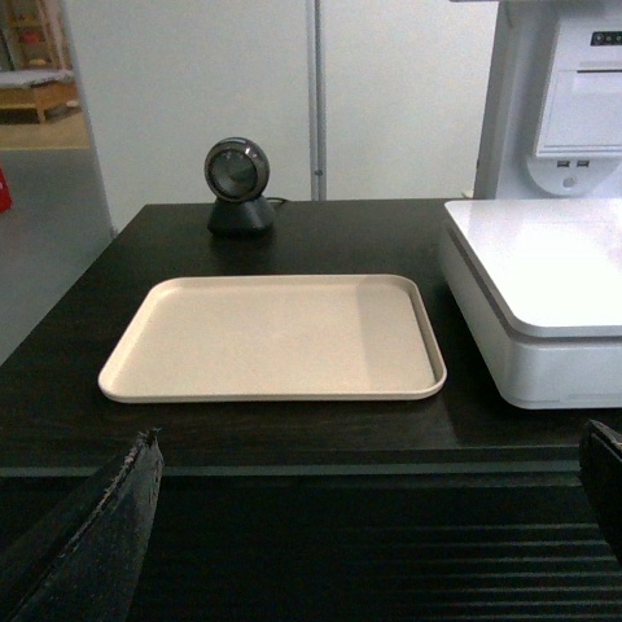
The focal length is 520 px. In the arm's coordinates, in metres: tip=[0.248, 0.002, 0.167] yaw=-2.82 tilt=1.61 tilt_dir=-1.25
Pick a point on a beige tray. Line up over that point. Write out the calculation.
Beige tray: pixel (218, 337)
Where the gripper would land: below the picture
Offset right in the picture ≈ -0.111 m
Offset up in the picture ≈ 0.378 m
Picture right, in the arm's axes = (cos(yaw), sin(yaw)) = (cos(-2.82), sin(-2.82)) = (-0.949, -0.316)
Picture up, in the arm's axes = (-sin(yaw), cos(yaw)) = (0.316, -0.949)
Move = offset right × picture right + offset up × picture up = -0.111 × (-0.949, -0.316) + 0.378 × (0.316, -0.949) = (0.225, -0.324) m
Goal = tip + move = (0.248, 0.002) + (0.225, -0.324) = (0.473, -0.322) m
Length of the move = √(0.225² + (-0.324)²) = 0.394 m
Lined up before the move (within 0.02 m)? 0.394 ≥ 0.02, so no
